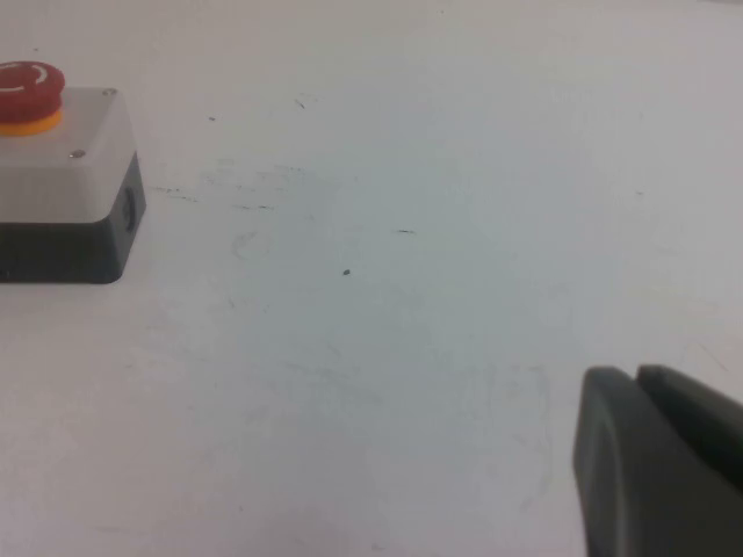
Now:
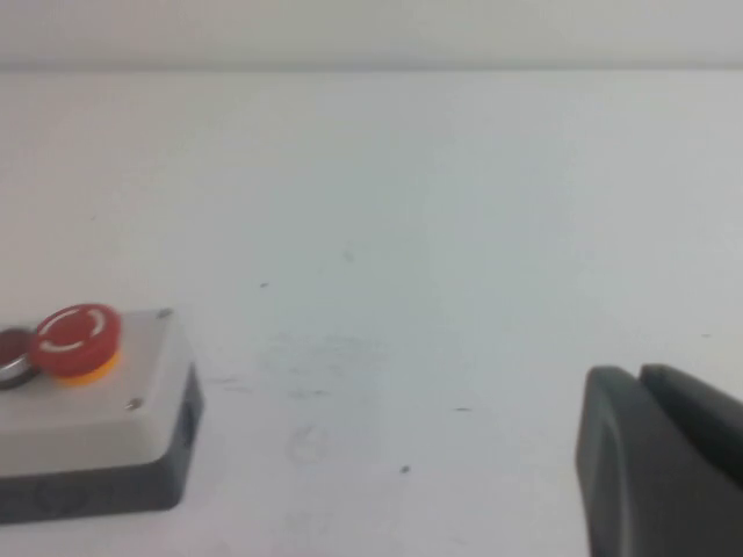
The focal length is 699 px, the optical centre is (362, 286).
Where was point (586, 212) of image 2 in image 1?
[538, 86]
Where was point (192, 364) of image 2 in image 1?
[135, 154]
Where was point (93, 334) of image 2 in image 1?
[35, 83]
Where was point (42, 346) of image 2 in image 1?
out of view
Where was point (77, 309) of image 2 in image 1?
[19, 64]
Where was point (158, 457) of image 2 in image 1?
[100, 218]
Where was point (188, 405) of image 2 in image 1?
[130, 192]
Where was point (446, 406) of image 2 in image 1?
[389, 225]
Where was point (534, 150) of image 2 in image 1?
[493, 33]
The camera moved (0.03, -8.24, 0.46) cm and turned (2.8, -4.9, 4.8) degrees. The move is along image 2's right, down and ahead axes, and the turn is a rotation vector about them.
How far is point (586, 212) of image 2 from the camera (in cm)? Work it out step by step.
Match in image 1: (538, 86)
Lens distortion: small
Without the rotation = (538, 86) rotated by (-2.8, 4.9, -4.8) degrees = (584, 101)
Disparity in y = 101 - 212 = -111 px
Pixels from centre = 101 - 286 = -185 px
Depth = (focal length * move down - pixels from centre * move ahead) / disparity = (699 * (-8.24) - (-185) * 0.46) / (-111) = (-5759.76 - (-85.1)) / (-111) = -5674.66 / (-111) = 51.1 cm
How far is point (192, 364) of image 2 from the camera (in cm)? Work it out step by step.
Match in image 1: (135, 154)
Lens distortion: small
Without the rotation = (135, 154) rotated by (-2.8, 4.9, -4.8) degrees = (192, 208)
Disparity in y = 208 - 364 = -156 px
Pixels from centre = 208 - 286 = -78 px
Depth = (focal length * move down - pixels from centre * move ahead) / disparity = (699 * (-8.24) - (-78) * 0.46) / (-156) = (-5759.76 - (-35.88)) / (-156) = -5723.88 / (-156) = 36.7 cm
